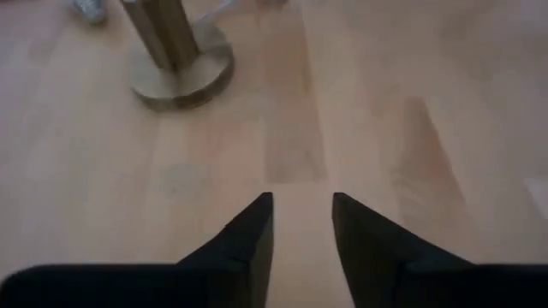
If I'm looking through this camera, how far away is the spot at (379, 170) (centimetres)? 20.4
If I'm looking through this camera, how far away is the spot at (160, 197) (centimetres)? 20.6
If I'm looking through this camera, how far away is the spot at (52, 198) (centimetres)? 21.1
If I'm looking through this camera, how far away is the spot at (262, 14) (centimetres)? 30.8
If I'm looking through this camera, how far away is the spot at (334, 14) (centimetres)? 29.9
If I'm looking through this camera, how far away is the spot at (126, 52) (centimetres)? 28.9
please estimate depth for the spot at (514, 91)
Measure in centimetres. 23.0
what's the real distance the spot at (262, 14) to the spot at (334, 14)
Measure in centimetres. 7.9
